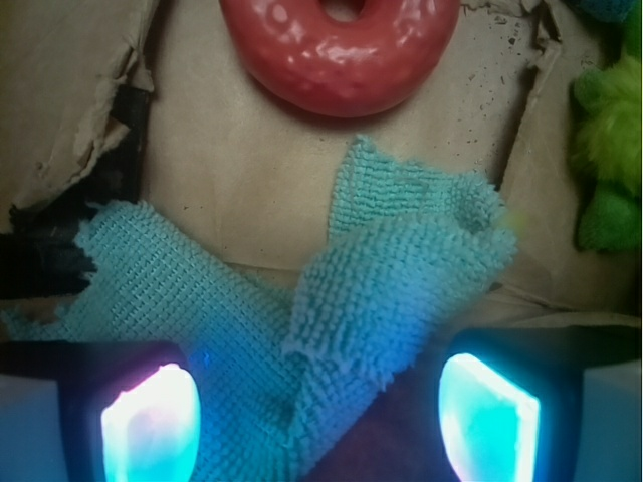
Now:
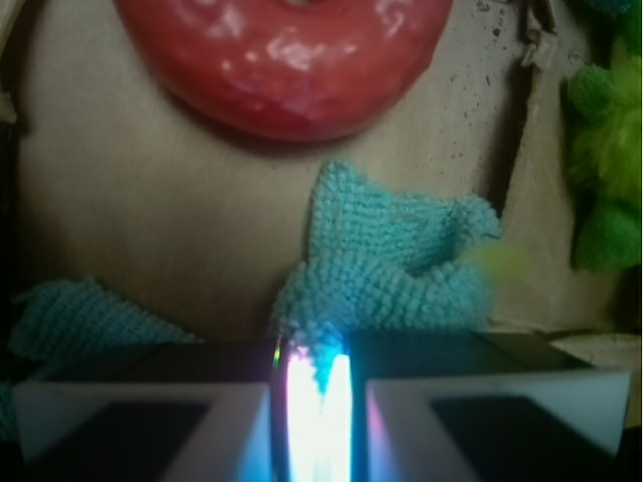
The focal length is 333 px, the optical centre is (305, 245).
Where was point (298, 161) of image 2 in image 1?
[340, 135]
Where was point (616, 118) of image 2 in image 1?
[606, 111]
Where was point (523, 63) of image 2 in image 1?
[529, 66]
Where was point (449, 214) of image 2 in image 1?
[455, 185]
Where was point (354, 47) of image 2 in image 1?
[375, 49]
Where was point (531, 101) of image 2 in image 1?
[531, 96]
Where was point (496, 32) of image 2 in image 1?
[512, 41]
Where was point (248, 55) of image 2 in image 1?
[304, 53]
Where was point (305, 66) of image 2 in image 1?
[341, 61]
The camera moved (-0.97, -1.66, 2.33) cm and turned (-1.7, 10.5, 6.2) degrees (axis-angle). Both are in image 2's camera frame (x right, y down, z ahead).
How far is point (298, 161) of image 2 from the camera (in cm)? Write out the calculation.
In image 1: (340, 135)
Lens distortion: small
With the camera's turn undone = (340, 135) rotated by (1.7, -10.5, -6.2) degrees = (266, 124)
Shift in y = 124 - 161 = -37 px
Pixels from centre = 124 - 245 = -121 px
Depth = (focal length * move down - pixels from centre * move ahead) / shift = (333 * (-1.66) - (-121) * 2.33) / (-37) = (-552.78 - (-281.93)) / (-37) = -270.85 / (-37) = 7.3 cm
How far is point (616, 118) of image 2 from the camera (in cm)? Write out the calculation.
In image 1: (606, 111)
Lens distortion: too large to triangulate
Depth by eye ~ 6.4 cm
